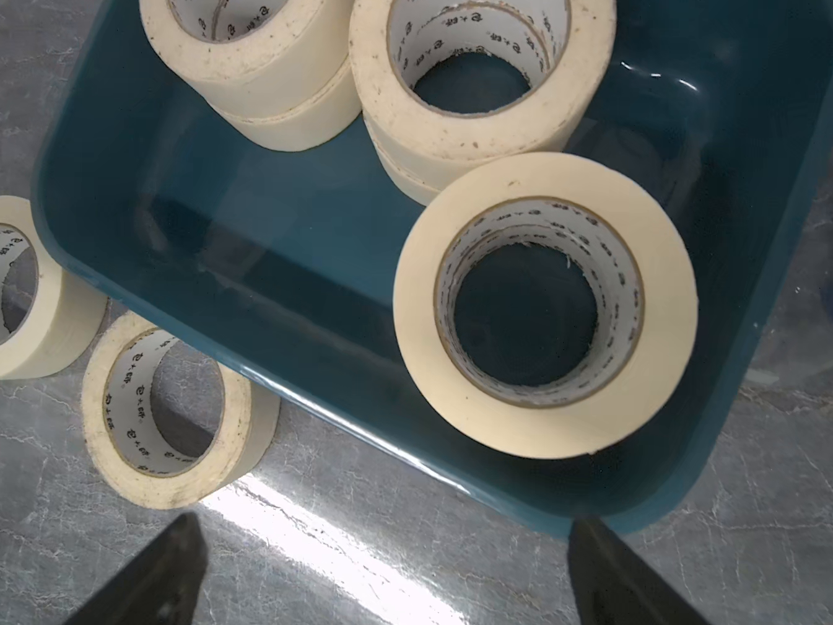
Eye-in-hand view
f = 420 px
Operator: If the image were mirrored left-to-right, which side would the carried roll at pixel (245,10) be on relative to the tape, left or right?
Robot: right
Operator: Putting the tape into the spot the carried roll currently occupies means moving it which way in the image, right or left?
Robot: left
